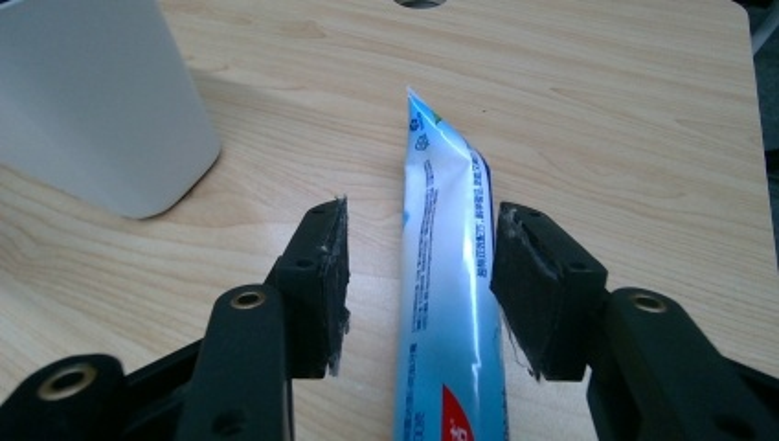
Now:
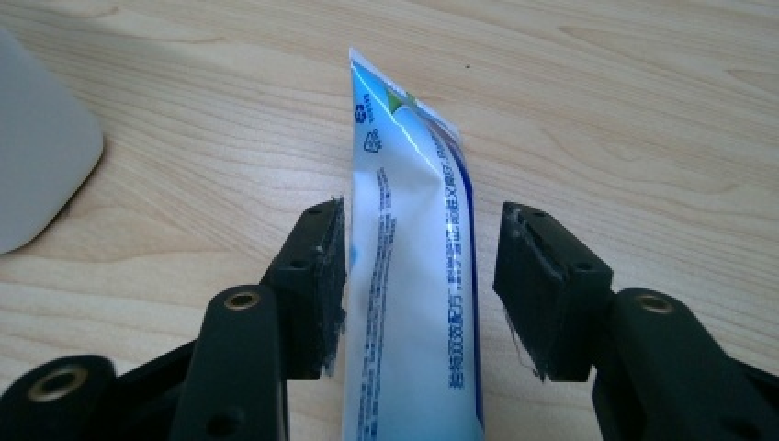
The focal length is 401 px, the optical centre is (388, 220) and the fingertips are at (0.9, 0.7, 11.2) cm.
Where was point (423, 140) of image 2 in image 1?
[457, 141]
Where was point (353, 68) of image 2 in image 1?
[409, 97]
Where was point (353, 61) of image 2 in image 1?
[409, 92]
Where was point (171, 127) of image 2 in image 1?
[266, 142]
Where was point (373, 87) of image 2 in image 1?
[422, 109]
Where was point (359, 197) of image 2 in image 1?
[410, 180]
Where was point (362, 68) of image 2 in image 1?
[414, 98]
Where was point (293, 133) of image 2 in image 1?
[356, 149]
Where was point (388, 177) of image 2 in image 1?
[432, 165]
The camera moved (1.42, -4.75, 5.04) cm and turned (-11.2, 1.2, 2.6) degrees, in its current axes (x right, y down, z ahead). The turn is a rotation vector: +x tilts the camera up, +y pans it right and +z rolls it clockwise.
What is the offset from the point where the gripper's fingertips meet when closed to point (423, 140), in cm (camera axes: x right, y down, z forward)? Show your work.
Match in image 1: (457, 141)
Lens distortion: small
Corrected for the turn = (457, 141) rotated by (11.2, -1.2, -2.6) degrees = (447, 52)
Disparity in y = 52 − 140 = -88 px
Pixels from centre = 52 − 220 = -168 px
Depth = (focal length × move down − pixels from centre × move ahead) / disparity = (401 × (-4.75) − (-168) × 5.04) / (-88) = (-1904.75 − (-846.72)) / (-88) = -1058.03 / (-88) = 12.0 cm
Right of the camera = (x − centre x) × depth / focal length = (423 − 388) × 12.0 / 401 = 1.0 cm
Down from the camera = (y − centre y) × depth / focal length = (140 − 220) × 12.0 / 401 = -2.4 cm
From the fingertips = (right, down, depth) − fingertips = (1.0, -2.4, 12.0) − (0.9, 0.7, 11.2) = (0.1, -3.1, 0.8) cm
Would the fingertips close on that exact spot? no
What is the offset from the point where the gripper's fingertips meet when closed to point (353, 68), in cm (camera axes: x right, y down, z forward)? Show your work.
Match in image 1: (409, 97)
Lens distortion: small
Corrected for the turn = (409, 97) rotated by (11.2, -1.2, -2.6) degrees = (394, 4)
Disparity in y = 4 − 68 = -64 px
Pixels from centre = 4 − 220 = -216 px
Depth = (focal length × move down − pixels from centre × move ahead) / disparity = (401 × (-4.75) − (-216) × 5.04) / (-64) = (-1904.75 − (-1088.64)) / (-64) = -816.11 / (-64) = 12.8 cm
Right of the camera = (x − centre x) × depth / focal length = (353 − 388) × 12.8 / 401 = -1.1 cm
Down from the camera = (y − centre y) × depth / focal length = (68 − 220) × 12.8 / 401 = -4.9 cm
From the fingertips = (right, down, depth) − fingertips = (-1.1, -4.9, 12.8) − (0.9, 0.7, 11.2) = (-2.0, -5.6, 1.6) cm
Would the fingertips close on that exact spot? no
